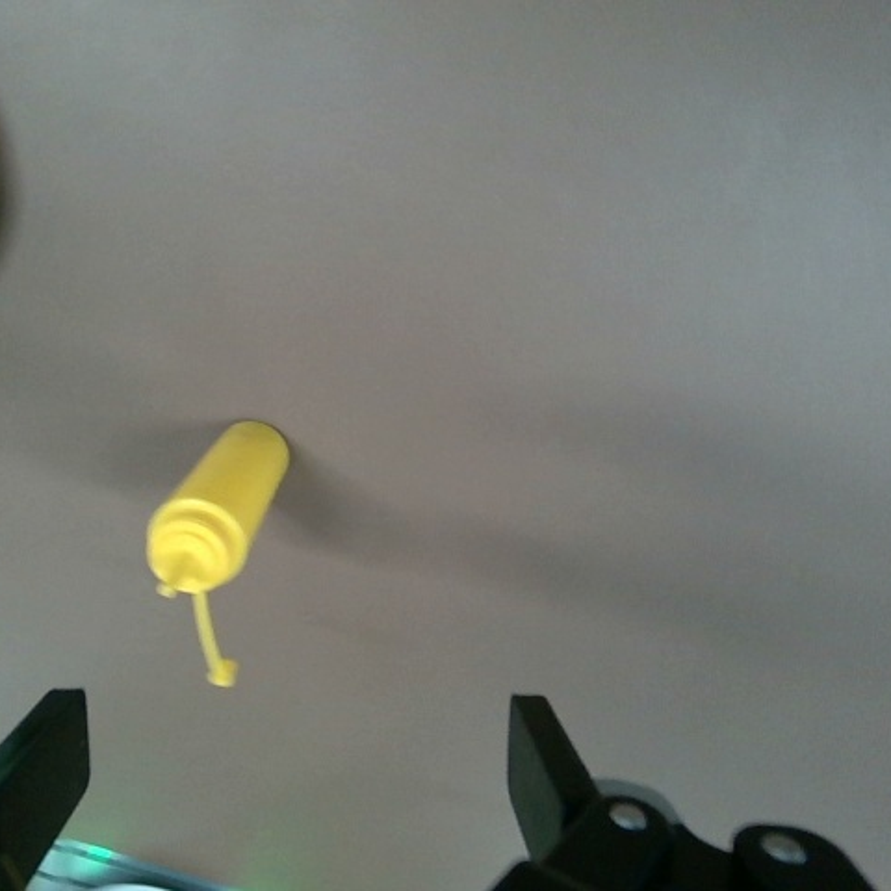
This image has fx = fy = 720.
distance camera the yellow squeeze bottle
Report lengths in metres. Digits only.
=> 0.350
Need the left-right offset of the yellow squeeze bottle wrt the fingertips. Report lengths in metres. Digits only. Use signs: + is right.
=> -0.060
